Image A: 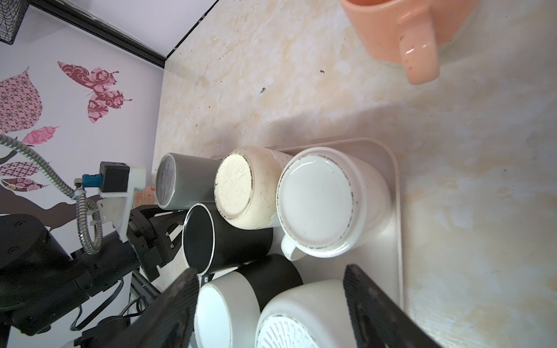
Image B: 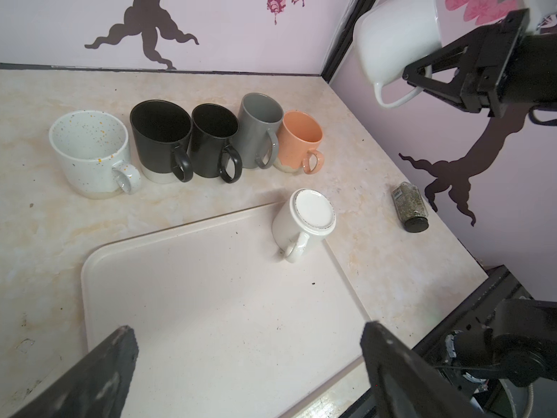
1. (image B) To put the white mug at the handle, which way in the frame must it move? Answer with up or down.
down
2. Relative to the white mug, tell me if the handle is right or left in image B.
right
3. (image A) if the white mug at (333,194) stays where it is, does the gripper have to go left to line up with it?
no
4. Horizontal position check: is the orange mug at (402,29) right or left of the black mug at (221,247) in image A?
right
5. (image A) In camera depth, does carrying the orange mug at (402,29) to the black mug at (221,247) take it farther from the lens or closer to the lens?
farther
